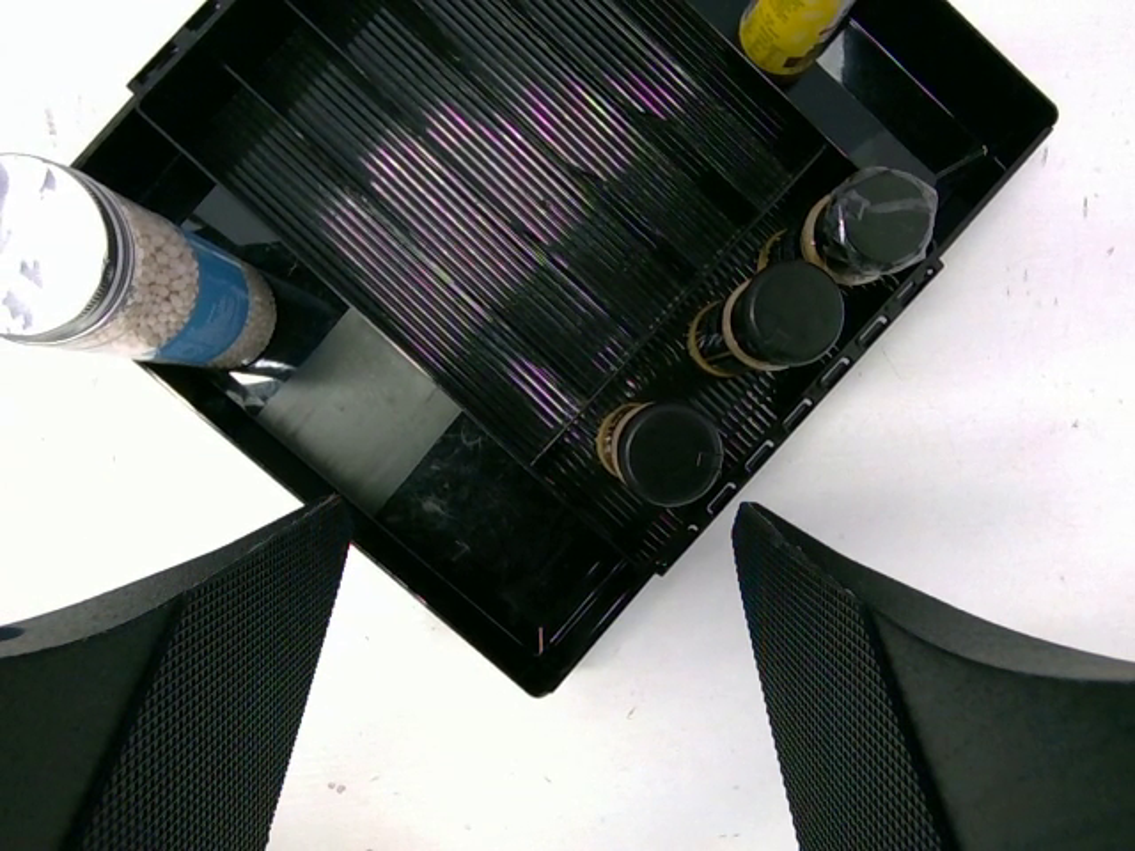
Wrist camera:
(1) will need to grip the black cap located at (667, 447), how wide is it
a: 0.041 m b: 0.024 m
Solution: a
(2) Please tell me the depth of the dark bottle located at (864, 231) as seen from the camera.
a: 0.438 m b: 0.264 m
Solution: b
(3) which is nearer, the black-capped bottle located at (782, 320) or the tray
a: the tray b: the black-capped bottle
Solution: b
